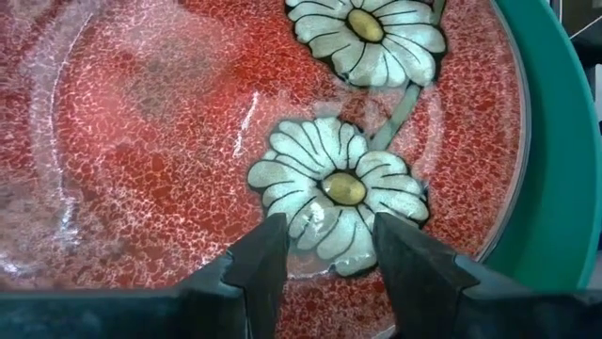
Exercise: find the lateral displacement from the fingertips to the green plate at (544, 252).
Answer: Should be 3.0 in right.
